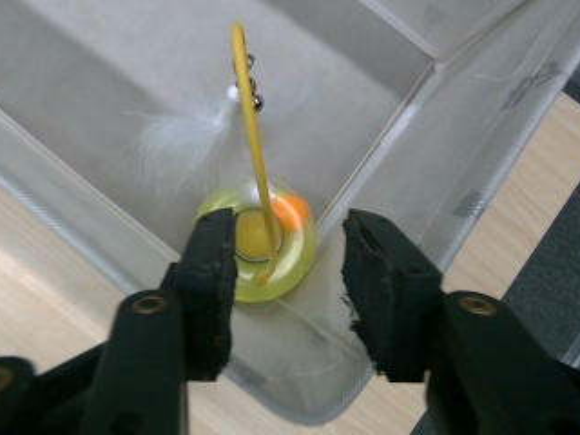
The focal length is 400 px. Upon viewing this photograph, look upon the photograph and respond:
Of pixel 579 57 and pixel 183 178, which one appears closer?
pixel 579 57

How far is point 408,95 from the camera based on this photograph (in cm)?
34.3

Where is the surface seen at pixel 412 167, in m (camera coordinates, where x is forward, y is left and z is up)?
(0.236, -0.071, 0.029)

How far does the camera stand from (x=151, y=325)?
0.212 ft

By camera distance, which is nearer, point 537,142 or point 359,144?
point 359,144

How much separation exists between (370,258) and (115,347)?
0.057 metres

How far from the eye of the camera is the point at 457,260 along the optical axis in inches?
13.61

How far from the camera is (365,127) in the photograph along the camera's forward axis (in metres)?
0.337

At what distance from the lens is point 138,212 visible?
30.9 cm

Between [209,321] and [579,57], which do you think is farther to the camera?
[579,57]

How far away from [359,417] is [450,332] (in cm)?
29.5

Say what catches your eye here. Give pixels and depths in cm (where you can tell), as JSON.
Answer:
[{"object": "grey fabric bin", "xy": [37, 194], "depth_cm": 12.4}, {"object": "yellow cat toy", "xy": [254, 144]}]

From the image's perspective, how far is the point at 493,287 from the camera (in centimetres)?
34.8

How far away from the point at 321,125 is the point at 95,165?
0.189 m

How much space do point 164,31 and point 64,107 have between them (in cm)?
10.4

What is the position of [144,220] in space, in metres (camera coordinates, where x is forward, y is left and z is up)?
(0.309, 0.118, -0.002)

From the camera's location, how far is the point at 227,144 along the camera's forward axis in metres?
0.321

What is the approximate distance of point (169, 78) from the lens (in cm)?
31.8
